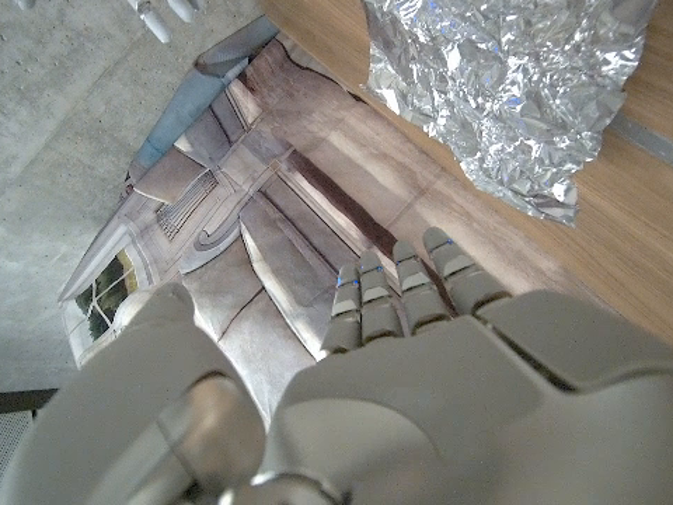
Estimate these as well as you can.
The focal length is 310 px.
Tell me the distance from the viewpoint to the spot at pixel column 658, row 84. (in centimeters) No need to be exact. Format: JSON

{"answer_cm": 22}

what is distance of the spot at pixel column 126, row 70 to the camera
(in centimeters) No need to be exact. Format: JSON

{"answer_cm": 75}

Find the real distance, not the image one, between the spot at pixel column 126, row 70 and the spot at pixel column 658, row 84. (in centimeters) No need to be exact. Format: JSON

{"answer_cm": 95}

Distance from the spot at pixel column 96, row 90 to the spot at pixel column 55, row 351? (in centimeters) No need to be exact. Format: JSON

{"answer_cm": 96}

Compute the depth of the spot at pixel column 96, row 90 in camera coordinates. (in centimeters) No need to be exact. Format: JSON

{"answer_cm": 73}

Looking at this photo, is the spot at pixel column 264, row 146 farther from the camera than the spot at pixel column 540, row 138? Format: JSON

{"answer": true}

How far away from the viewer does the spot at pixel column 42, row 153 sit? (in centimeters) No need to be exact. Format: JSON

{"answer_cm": 74}

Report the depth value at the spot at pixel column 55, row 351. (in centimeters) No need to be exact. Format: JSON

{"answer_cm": 114}

